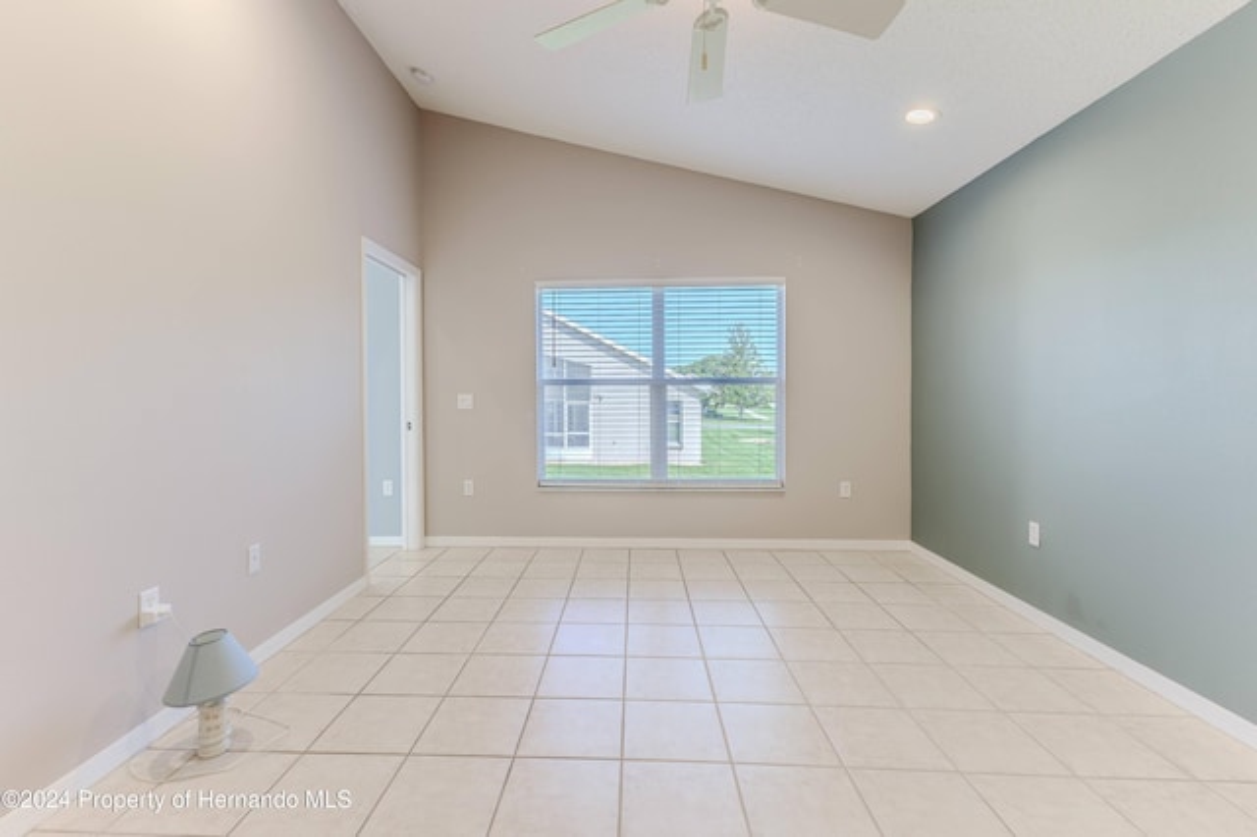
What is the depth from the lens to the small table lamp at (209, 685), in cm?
168.6
